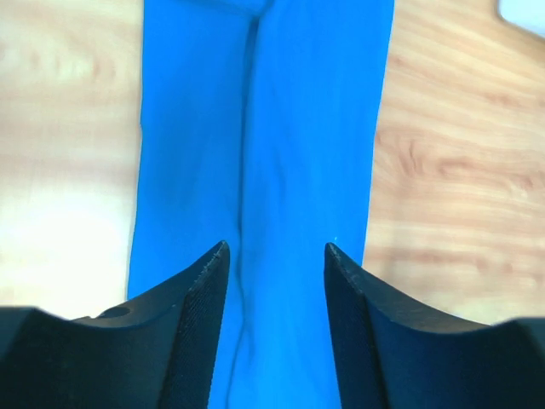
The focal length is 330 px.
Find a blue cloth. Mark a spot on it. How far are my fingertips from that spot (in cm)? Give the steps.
Where the fingertips would meet: pixel (275, 252), depth ≈ 14.9 cm
Blue cloth: pixel (261, 94), depth ≈ 23.6 cm
Ahead = object depth - fingertip depth = 23.6 - 14.9 = 8.7 cm
Right of the fingertips ≈ -1.1 cm
Down from the fingertips ≈ -10.1 cm
Total distance = sqrt(ahead^2 + right^2 + down^2) = sqrt(8.7^2 + (-1.1)^2 + (-10.1)^2) = 13.4 cm
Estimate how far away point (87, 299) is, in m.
0.229
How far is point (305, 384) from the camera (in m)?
0.302
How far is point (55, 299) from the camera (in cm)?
22.2
